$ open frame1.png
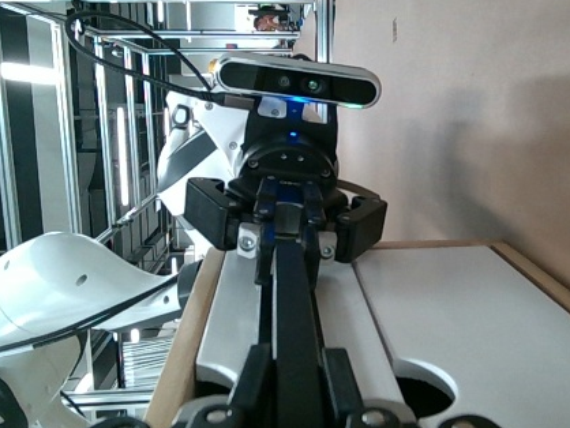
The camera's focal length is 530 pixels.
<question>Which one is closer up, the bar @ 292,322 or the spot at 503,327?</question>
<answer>The bar @ 292,322.</answer>
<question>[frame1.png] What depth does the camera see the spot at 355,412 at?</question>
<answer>12.2 cm.</answer>
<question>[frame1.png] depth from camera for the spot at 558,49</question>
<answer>27.5 cm.</answer>
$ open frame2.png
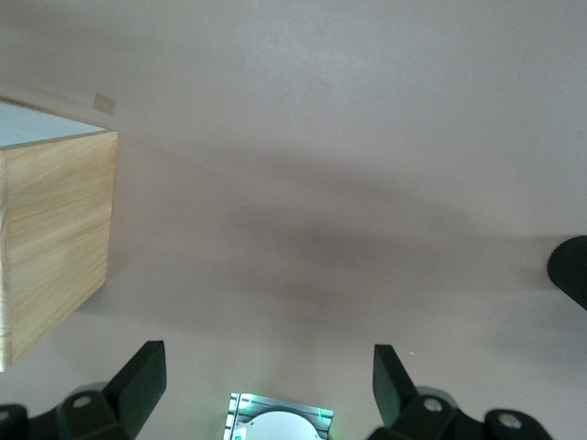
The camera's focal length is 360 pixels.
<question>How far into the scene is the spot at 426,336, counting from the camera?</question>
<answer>59.0 cm.</answer>
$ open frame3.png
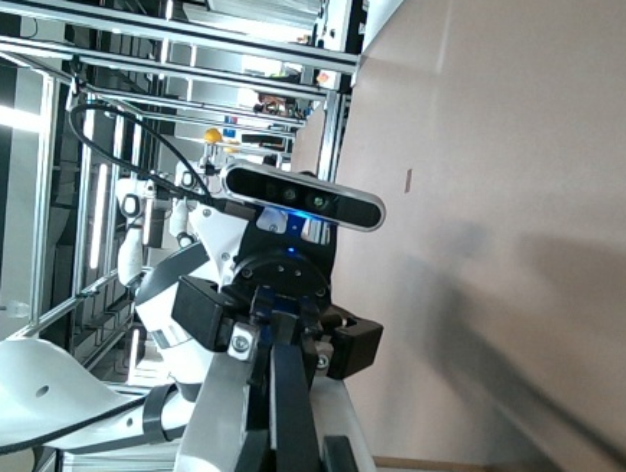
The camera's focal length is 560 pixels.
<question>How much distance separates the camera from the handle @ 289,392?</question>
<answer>17.7 cm.</answer>
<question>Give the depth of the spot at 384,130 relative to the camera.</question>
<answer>88.1 cm.</answer>
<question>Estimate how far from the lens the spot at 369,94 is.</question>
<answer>106.9 cm.</answer>
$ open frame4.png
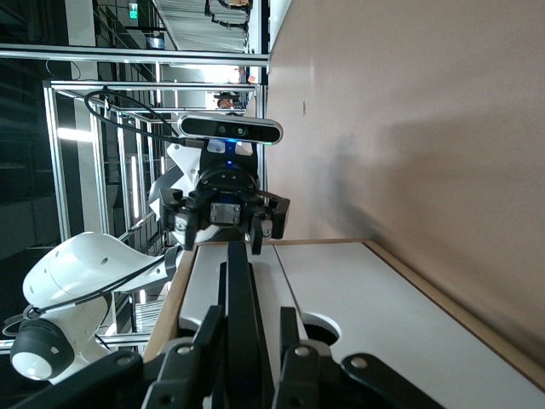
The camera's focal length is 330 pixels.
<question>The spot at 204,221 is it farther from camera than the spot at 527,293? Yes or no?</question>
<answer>Yes.</answer>
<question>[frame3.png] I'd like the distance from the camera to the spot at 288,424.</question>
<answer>15.8 cm.</answer>
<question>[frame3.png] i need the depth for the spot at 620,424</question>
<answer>24.2 cm.</answer>
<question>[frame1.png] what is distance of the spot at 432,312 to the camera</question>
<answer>24.6 cm.</answer>
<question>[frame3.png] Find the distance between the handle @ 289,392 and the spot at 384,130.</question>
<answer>74.6 cm.</answer>
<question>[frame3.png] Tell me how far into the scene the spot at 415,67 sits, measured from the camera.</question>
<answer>74.1 cm.</answer>
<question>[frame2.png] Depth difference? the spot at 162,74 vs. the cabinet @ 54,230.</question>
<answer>6.6 cm.</answer>
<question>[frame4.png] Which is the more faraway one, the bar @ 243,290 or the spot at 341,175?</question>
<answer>The spot at 341,175.</answer>
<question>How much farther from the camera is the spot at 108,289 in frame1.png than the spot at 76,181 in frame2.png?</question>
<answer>17.2 cm.</answer>
